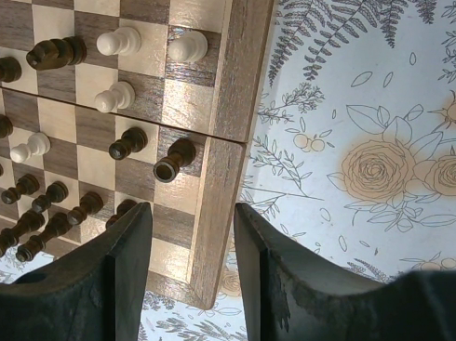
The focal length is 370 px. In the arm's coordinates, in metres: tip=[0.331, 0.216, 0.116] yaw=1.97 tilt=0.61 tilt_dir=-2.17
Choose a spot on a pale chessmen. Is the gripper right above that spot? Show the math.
Pale chessmen: pixel (119, 97)
Going straight down, the gripper lands at: (237, 152)
Gap right in the image ≈ -0.069 m
Gap up in the image ≈ 0.032 m
Image right, in the arm's axes = (cos(yaw), sin(yaw)) = (cos(1.97), sin(1.97)) = (-0.389, 0.921)
Image up, in the arm's axes = (-sin(yaw), cos(yaw)) = (-0.921, -0.389)
Move = gap right · image right + gap up · image up = -0.069 · (-0.389, 0.921) + 0.032 · (-0.921, -0.389) = (-0.003, -0.076) m
Target = tip + move = (0.331, 0.216) + (-0.003, -0.076) = (0.328, 0.140) m
Length of the move = √((-0.003)² + (-0.076)²) = 0.076 m
Lined up (within 0.02 m)? 0.076 ≥ 0.02, so no
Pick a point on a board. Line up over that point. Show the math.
Board: pixel (20, 3)
Going straight down, the gripper lands at: (237, 152)
Gap right in the image ≈ -0.141 m
Gap up in the image ≈ 0.085 m
Image right, in the arm's axes = (cos(yaw), sin(yaw)) = (cos(1.97), sin(1.97)) = (-0.389, 0.921)
Image up, in the arm's axes = (-sin(yaw), cos(yaw)) = (-0.921, -0.389)
Move = gap right · image right + gap up · image up = -0.141 · (-0.389, 0.921) + 0.085 · (-0.921, -0.389) = (-0.023, -0.163) m
Target = tip + move = (0.331, 0.216) + (-0.023, -0.163) = (0.308, 0.053) m
Length of the move = √((-0.023)² + (-0.163)²) = 0.165 m
Lined up already (within 0.02 m)? 0.165 ≥ 0.02, so no
